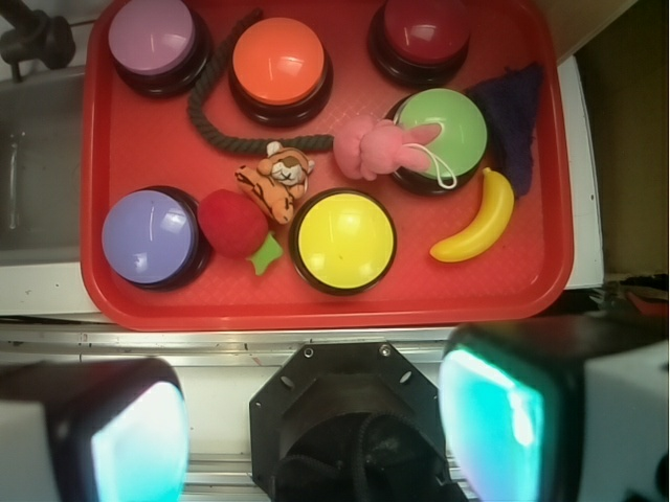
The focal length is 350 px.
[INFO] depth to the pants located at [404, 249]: Pants not visible
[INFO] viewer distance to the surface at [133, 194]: 0.260 meters
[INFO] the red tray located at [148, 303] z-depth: 0.283 meters
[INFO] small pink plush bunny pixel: [377, 146]
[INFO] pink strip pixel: Not in this picture
